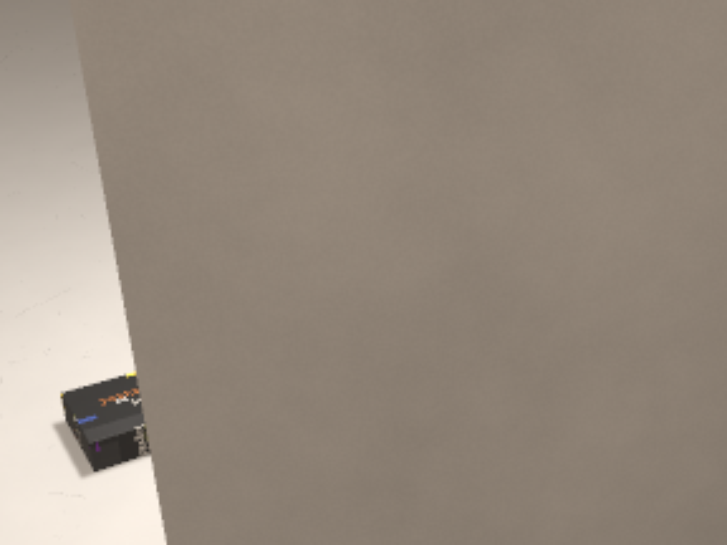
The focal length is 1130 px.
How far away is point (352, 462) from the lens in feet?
0.828

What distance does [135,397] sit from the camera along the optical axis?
3.126 ft

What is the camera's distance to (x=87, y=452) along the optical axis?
92.3cm

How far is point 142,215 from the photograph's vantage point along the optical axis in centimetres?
21.8

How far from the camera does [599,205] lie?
23.0cm
